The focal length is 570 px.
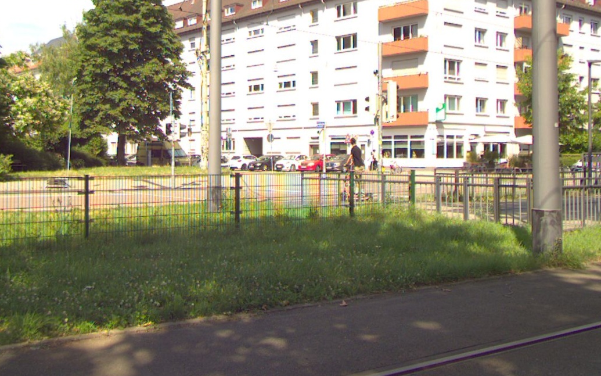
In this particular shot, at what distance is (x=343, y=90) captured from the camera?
52685 millimetres

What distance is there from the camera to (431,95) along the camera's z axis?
48.1 m

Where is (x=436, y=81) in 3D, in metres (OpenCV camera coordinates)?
(10.85, -8.39, 48.44)

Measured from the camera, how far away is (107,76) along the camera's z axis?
39.9m

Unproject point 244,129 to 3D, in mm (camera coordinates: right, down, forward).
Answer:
(-6000, -6015, 60507)

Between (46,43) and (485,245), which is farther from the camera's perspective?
(46,43)

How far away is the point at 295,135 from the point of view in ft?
186

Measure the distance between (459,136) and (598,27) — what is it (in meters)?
25.6

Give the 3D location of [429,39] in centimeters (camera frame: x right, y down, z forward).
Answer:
(1027, -1156, 4765)

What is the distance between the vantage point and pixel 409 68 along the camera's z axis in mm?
48818

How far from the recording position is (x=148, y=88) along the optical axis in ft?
132

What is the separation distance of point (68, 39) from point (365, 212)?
48.2 meters

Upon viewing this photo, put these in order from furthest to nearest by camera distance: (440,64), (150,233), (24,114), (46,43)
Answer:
(46,43) > (440,64) > (24,114) > (150,233)

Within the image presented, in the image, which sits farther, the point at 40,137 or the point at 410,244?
the point at 40,137

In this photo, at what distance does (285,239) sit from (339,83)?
45672 millimetres

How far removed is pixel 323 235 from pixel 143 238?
275 cm

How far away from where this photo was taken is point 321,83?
54052 mm

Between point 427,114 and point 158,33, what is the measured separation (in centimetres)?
2240

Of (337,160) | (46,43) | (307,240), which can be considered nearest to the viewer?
(307,240)

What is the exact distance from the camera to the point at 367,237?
8.72m

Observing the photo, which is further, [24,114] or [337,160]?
[337,160]

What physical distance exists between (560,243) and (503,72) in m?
48.6

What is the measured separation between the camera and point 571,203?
1080 centimetres
